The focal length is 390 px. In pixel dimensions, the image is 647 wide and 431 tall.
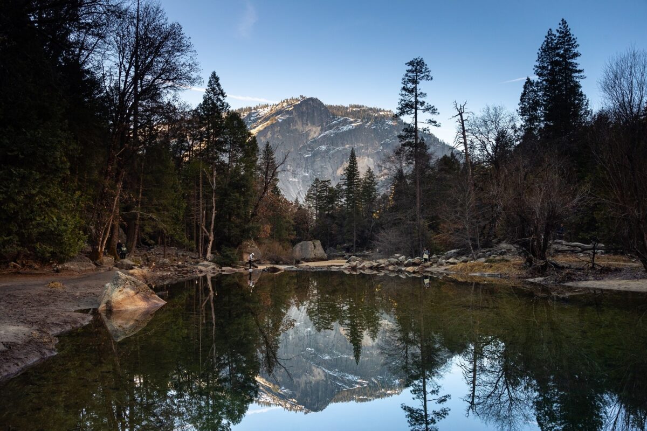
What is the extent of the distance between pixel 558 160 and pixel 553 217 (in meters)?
10.5

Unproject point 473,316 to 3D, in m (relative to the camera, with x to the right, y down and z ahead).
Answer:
(3.32, 2.23, 8.60)

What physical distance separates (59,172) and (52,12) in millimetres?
4718

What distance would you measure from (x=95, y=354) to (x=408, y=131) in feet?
86.4

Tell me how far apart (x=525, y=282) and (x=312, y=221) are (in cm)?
4555

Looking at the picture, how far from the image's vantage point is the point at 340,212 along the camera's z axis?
52.3 m

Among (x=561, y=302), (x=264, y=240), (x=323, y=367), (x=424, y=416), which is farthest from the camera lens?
(x=264, y=240)

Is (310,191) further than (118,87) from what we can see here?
Yes

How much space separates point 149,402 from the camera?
398cm

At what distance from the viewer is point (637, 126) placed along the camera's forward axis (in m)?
12.1

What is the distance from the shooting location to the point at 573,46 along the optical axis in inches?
1236

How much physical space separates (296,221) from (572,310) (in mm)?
45295

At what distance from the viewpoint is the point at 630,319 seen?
7.66m

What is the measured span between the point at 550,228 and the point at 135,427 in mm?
14778

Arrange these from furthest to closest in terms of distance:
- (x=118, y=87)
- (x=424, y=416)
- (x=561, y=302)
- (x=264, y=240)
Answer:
(x=264, y=240) > (x=118, y=87) > (x=561, y=302) > (x=424, y=416)

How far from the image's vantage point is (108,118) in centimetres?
1773

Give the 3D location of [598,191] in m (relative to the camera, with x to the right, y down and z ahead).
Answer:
(11.51, -1.00, 16.27)

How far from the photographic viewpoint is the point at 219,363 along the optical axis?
5.50 metres

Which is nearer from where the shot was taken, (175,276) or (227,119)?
(175,276)

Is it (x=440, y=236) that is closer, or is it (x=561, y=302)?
(x=561, y=302)

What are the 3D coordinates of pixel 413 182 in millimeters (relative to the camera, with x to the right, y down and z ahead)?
(7695, -2780, 33156)

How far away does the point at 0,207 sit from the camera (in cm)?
1068

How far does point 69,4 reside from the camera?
10742 mm
